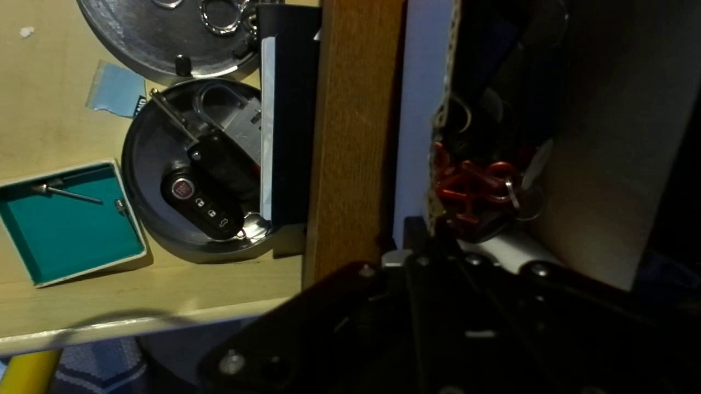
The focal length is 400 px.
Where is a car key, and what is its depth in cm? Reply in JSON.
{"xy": [193, 196], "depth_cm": 28.6}
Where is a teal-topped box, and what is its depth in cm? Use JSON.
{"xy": [76, 236], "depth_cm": 27.4}
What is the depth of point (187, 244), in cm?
30.7
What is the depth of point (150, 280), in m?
0.289
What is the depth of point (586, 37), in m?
0.201
